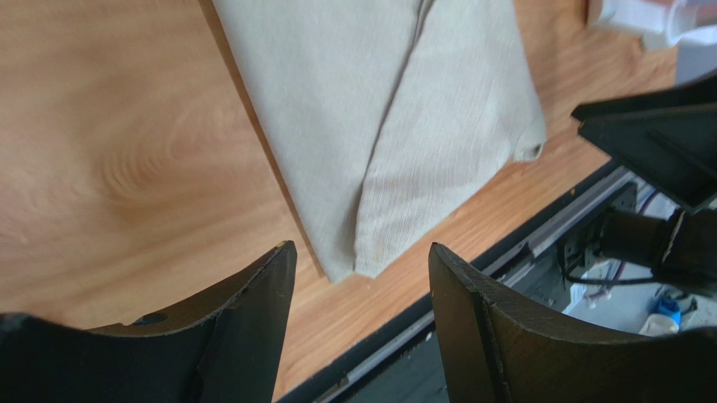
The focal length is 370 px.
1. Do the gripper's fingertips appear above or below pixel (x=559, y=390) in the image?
In the image, the gripper's fingertips are above pixel (x=559, y=390).
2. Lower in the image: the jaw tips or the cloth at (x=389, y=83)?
The jaw tips are lower in the image.
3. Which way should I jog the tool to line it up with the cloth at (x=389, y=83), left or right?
Looks like right.
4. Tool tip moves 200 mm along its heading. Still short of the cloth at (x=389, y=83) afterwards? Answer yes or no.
no
